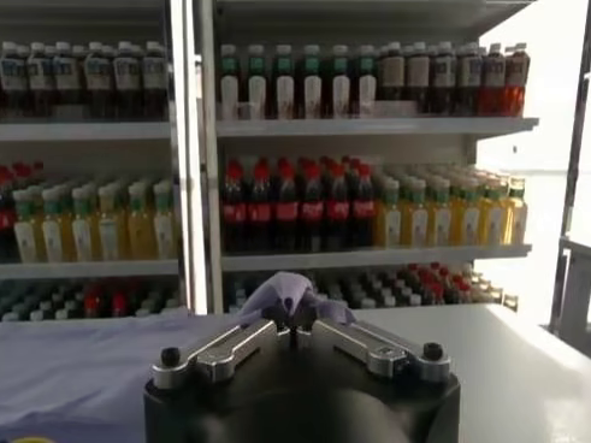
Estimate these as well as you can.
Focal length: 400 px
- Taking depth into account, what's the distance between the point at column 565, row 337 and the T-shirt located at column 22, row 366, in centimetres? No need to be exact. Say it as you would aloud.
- one hundred sixteen centimetres
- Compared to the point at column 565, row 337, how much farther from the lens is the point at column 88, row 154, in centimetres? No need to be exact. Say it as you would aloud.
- twenty-nine centimetres
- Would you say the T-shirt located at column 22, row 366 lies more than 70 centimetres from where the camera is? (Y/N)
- N
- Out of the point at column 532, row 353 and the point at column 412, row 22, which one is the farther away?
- the point at column 412, row 22
